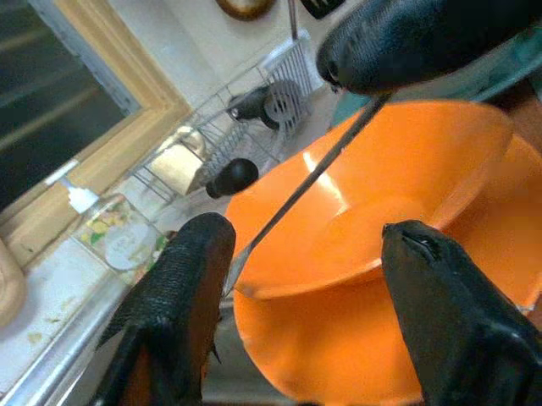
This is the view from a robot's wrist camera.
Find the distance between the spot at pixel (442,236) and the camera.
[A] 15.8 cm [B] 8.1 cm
B
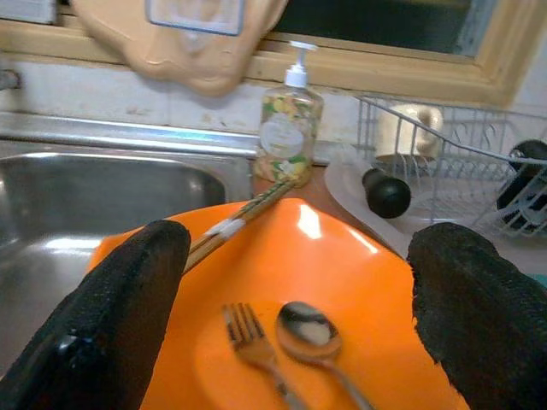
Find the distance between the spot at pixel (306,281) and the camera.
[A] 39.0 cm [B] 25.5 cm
B
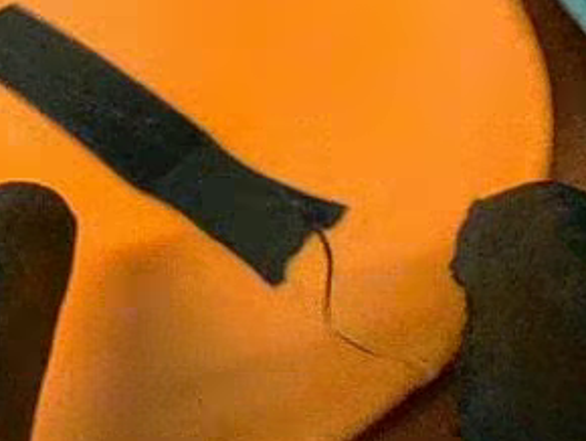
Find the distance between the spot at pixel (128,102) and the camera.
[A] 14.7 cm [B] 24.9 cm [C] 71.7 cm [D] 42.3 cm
A
